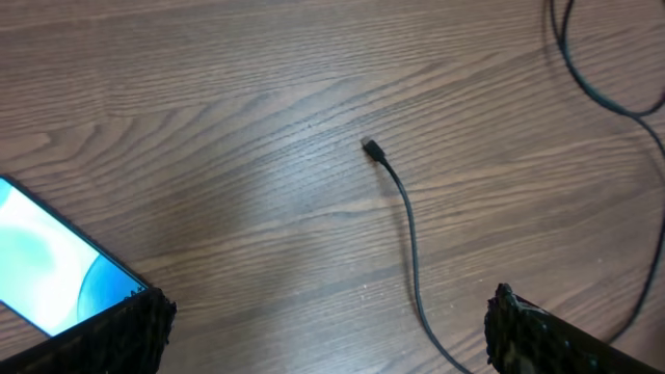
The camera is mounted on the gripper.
The side offset from the fingertips to the phone works out to 22cm left.
The along-axis distance from the fingertips to the phone works out to 14cm.
